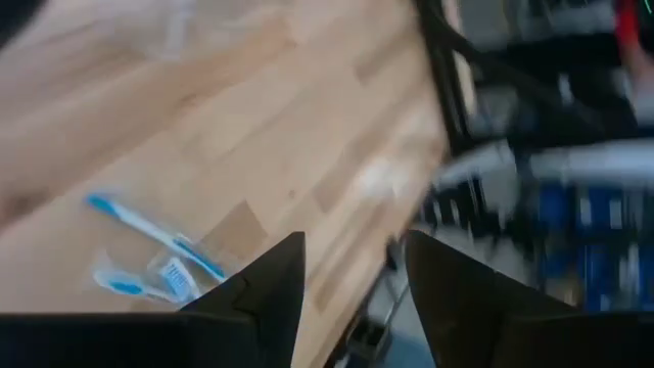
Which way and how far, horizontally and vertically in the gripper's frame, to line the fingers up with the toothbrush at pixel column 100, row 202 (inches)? left by 6.3 and down by 1.1
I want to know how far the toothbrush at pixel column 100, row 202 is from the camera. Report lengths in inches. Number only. 8.5
